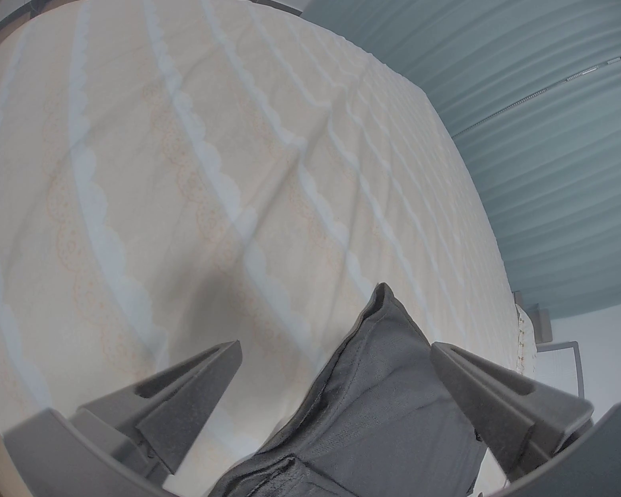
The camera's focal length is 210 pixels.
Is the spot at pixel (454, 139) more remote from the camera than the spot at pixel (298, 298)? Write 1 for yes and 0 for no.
1
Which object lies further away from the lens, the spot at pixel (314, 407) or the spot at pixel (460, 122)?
From the camera's viewpoint, the farther of the spot at pixel (314, 407) and the spot at pixel (460, 122) is the spot at pixel (460, 122).
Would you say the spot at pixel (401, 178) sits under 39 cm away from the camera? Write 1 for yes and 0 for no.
1
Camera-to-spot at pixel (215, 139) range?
The depth of the spot at pixel (215, 139) is 13 cm.
